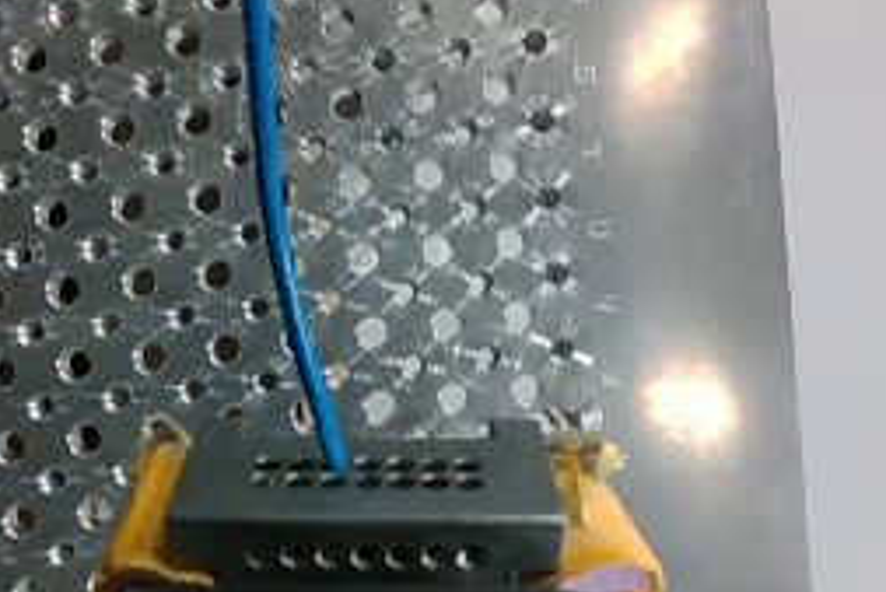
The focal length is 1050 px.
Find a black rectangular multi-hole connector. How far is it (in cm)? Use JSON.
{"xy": [443, 509], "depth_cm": 11.1}
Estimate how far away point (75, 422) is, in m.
0.29
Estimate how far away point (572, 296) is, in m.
0.29
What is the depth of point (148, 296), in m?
0.29
